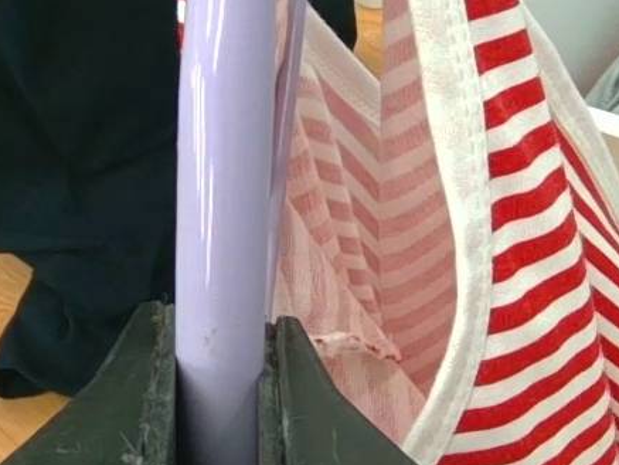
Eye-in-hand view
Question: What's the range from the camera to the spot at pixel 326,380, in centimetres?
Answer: I'd estimate 11.2 centimetres.

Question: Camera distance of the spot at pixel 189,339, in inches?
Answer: Roughly 4.4 inches.

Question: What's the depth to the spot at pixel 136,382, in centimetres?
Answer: 10.9 centimetres from the camera.

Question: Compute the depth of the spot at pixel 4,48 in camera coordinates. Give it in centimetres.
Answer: 60.1 centimetres, roughly.

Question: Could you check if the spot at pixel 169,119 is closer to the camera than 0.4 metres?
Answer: No.

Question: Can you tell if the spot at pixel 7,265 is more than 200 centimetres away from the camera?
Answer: No.

